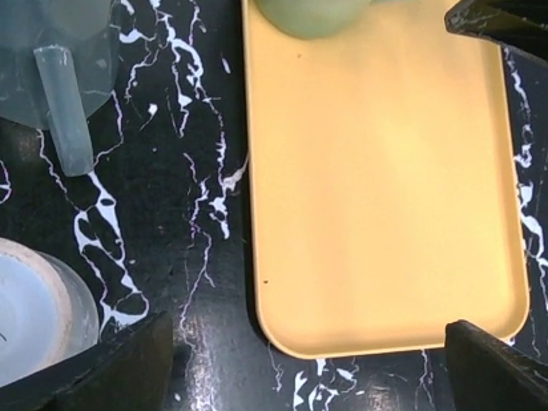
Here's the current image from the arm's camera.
Is it true that the part of the orange tray @ 386,220 is anywhere but the right half of the image?
Answer: No
To reach the orange tray @ 386,220 from the image centre, should the gripper move towards or away from the image's left edge?
Answer: Away from
